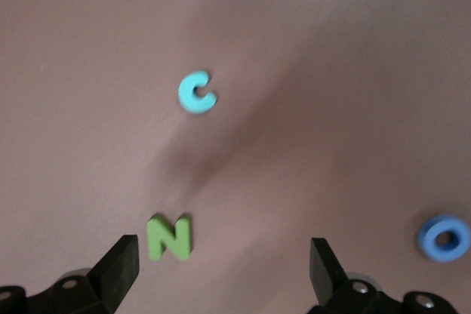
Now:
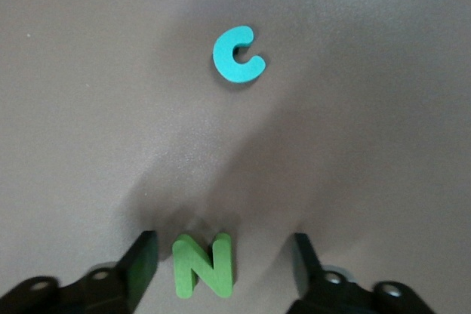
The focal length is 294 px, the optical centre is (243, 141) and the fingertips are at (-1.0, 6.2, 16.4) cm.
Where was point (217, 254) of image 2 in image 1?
[179, 231]
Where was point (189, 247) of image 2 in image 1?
[159, 226]
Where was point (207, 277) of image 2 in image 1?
[172, 246]
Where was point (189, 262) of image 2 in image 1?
[158, 236]
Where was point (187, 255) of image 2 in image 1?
[157, 232]
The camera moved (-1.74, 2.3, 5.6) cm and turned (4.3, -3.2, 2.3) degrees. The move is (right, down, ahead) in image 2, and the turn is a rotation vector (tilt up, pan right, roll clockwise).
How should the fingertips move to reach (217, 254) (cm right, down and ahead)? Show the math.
In image 1: (179, 231)
Lens distortion: small
Without the rotation = (179, 231) rotated by (-4.3, 3.2, -2.3) degrees = (199, 257)
Shift in x = 199 − 217 = -18 px
Pixels from centre = 199 − 243 = -44 px
Depth = (focal length × move right − pixels from centre × move ahead) / shift = (294 × (-1.74) − (-44) × 5.6) / (-18) = (-511.56 − (-246.4)) / (-18) = -265.16 / (-18) = 14.7 cm
Right of the camera = (x − centre x) × depth / focal length = (217 − 243) × 14.7 / 294 = -1.3 cm
Down from the camera = (y − centre y) × depth / focal length = (254 − 141) × 14.7 / 294 = 5.6 cm
Offset = (right, down, depth) − fingertips = (-1.3, 5.6, 14.7) − (-1.0, 6.2, 16.4) = (-0.3, -0.6, -1.7) cm
Is that point where the fingertips would close? yes
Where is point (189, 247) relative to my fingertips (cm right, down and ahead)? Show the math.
In image 1: (159, 226)
Lens distortion: small
Without the rotation = (159, 226) rotated by (-4.3, 3.2, -2.3) degrees = (179, 252)
Shift in x = 179 − 189 = -10 px
Pixels from centre = 179 − 243 = -64 px
Depth = (focal length × move right − pixels from centre × move ahead) / shift = (294 × (-1.74) − (-64) × 5.6) / (-10) = (-511.56 − (-358.4)) / (-10) = -153.16 / (-10) = 15.3 cm
Right of the camera = (x − centre x) × depth / focal length = (189 − 243) × 15.3 / 294 = -2.8 cm
Down from the camera = (y − centre y) × depth / focal length = (247 − 141) × 15.3 / 294 = 5.5 cm
Offset = (right, down, depth) − fingertips = (-2.8, 5.5, 15.3) − (-1.0, 6.2, 16.4) = (-1.8, -0.7, -1.1) cm
Is that point where the fingertips would close? yes
